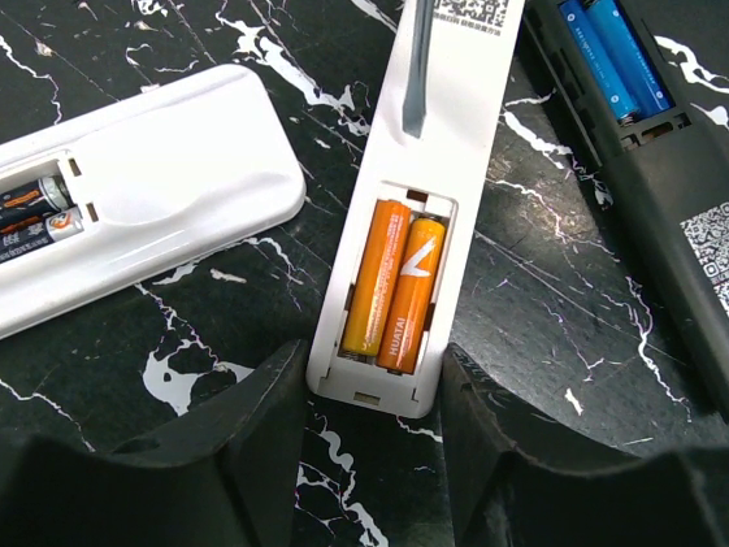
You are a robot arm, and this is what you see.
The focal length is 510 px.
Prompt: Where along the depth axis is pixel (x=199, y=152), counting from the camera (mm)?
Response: approx. 142 mm

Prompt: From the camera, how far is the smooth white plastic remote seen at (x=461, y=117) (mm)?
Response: approx. 145 mm

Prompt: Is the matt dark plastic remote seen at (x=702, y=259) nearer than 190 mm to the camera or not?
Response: yes

